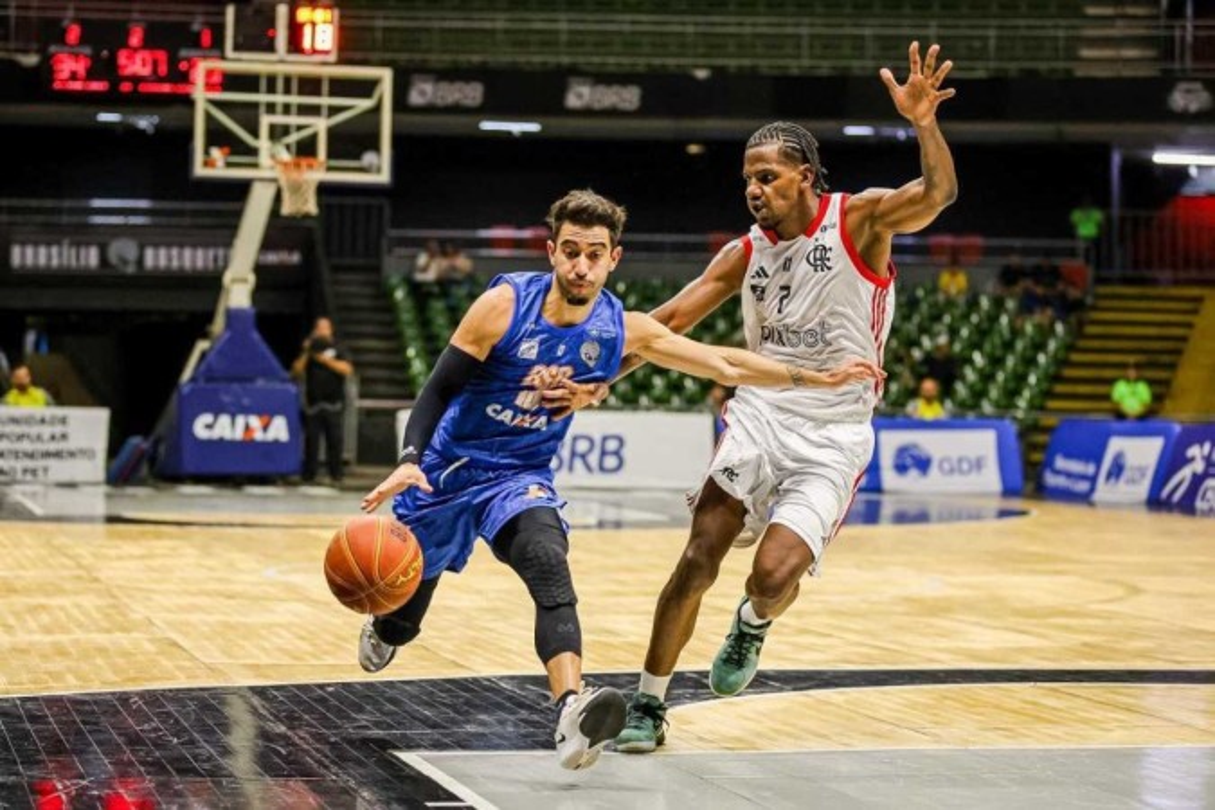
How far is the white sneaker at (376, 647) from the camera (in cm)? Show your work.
Edge pixels: (372, 617), (372, 673)
Actual span across the line of sight ≈ 21.8 cm
Span in pixels = 673 - 617 = 56 px
Focal length ≈ 1950 px
Depth = focal length × actual span / span in pixels = 1950 × 21.8 / 56 = 759.1 cm
